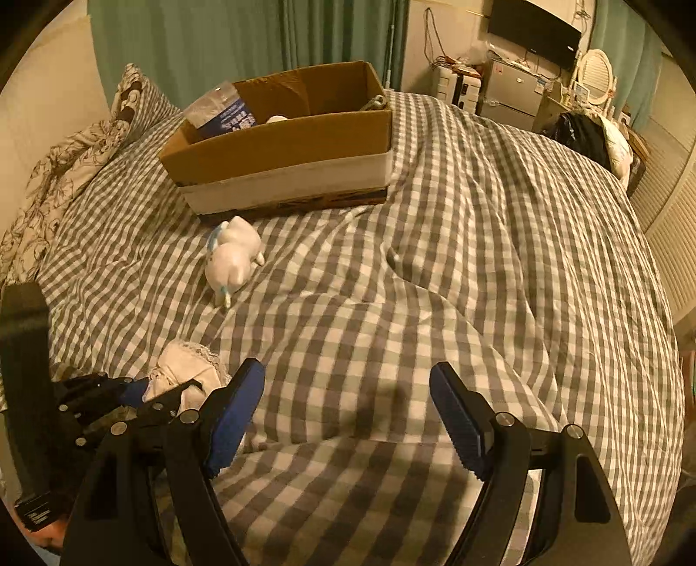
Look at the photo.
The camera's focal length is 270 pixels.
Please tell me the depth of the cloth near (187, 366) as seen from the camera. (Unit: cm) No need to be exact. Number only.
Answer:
17
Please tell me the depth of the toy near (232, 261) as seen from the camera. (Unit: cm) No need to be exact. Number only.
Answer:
20
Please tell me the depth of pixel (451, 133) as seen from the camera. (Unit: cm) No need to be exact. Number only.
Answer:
37
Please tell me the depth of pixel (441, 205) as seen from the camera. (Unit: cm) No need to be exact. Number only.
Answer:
26
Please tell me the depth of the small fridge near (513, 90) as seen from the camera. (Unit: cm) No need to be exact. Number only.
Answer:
108
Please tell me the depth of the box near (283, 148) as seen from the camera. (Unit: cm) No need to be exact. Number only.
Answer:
20
